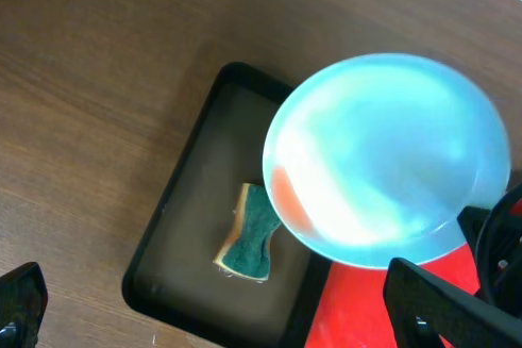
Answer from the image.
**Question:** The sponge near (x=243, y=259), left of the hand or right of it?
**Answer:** I'd say right.

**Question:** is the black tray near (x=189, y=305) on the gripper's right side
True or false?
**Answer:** false

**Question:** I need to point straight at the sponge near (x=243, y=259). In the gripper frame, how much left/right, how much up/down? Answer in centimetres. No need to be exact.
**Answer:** It's 3 cm right and 17 cm down in the gripper's frame.

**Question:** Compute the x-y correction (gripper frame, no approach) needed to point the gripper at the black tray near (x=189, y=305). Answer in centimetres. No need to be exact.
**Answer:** It's 3 cm left and 22 cm down.

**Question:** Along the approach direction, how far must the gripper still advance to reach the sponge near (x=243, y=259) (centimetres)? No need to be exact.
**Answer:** The sponge near (x=243, y=259) is 20 cm ahead.

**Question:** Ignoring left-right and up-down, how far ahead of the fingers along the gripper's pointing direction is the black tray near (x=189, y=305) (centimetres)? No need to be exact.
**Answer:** 18 cm forward.

